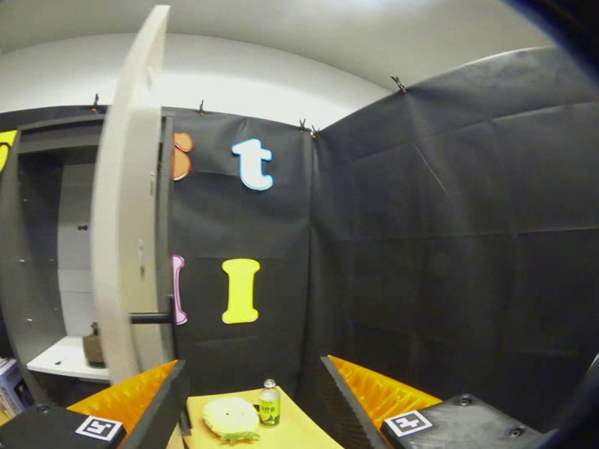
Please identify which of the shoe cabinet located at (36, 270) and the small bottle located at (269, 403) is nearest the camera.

The shoe cabinet.

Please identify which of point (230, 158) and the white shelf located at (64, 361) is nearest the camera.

The white shelf located at (64, 361).

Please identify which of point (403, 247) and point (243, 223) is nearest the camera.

Point (403, 247).

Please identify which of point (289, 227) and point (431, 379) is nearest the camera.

Point (431, 379).

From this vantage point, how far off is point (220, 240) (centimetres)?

Around 104.0 cm.

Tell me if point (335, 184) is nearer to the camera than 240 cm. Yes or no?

Yes.

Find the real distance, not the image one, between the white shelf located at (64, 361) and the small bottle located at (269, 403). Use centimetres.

Around 56.3 cm.

